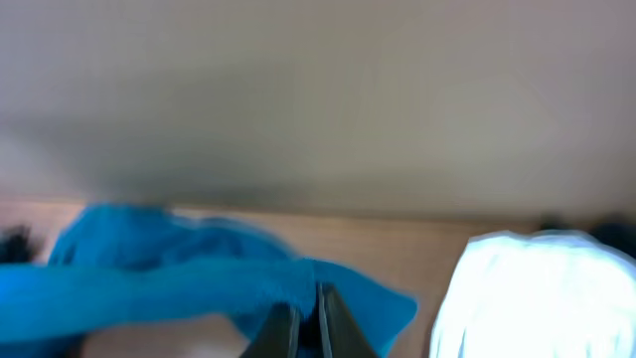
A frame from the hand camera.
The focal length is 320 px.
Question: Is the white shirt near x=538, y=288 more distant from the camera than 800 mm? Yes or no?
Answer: No.

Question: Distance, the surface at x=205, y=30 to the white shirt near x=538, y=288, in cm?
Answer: About 47.3 cm.

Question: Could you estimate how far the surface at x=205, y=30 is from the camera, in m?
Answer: About 0.224 m from the camera.

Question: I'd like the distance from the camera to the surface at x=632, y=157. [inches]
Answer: 11.3 in, roughly.

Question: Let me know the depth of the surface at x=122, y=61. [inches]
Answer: Somewhere near 10.2 in.

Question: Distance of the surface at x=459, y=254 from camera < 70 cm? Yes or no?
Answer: Yes.

